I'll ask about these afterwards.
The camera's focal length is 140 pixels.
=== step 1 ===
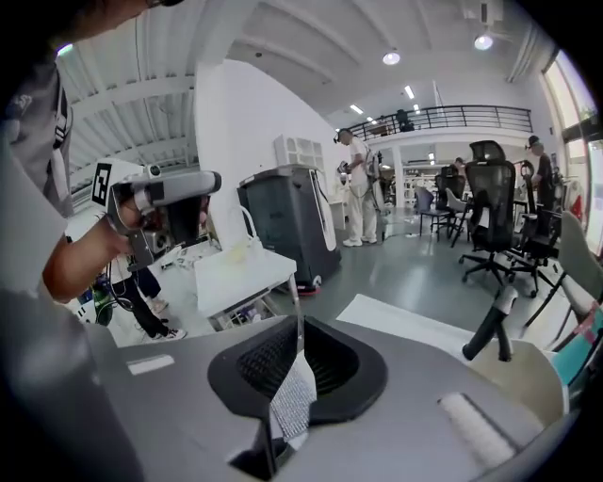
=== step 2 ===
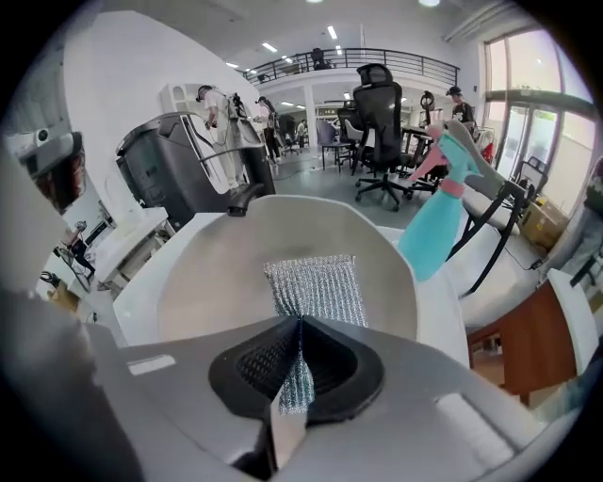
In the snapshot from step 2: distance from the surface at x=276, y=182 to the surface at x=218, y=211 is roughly 1.19 metres
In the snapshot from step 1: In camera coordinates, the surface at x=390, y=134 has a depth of 4.03 metres.
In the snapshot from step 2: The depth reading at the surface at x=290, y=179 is 2.11 metres.
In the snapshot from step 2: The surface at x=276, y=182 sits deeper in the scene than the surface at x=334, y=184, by 0.32 metres.
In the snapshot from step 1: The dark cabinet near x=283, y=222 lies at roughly 1.04 metres from the camera.
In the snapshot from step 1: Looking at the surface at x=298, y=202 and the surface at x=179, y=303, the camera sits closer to the surface at x=298, y=202.
